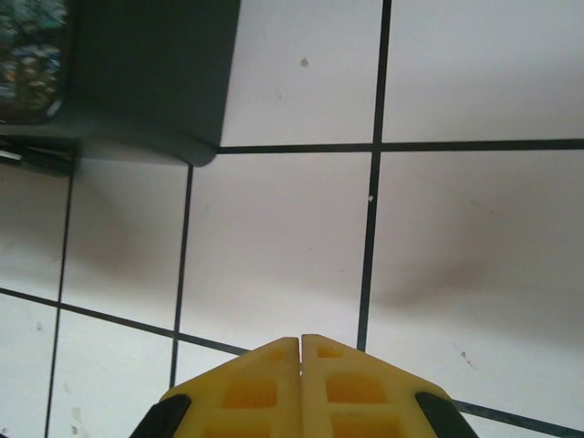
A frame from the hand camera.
[request] Could you check which is nearer to the camera, the point at (213, 195) or the point at (388, 45)? Reply in plain English.
[reply] Going with the point at (388, 45).
[request] Tell me which of the point at (19, 131) and the point at (146, 383) sits nearer to the lens. Reply in plain English.
[reply] Looks like the point at (19, 131).
[request] What's the as-the-crow-flies distance from the point at (19, 131) to the point at (506, 154)? Reply in plain English.
[reply] That's roughly 0.185 m.
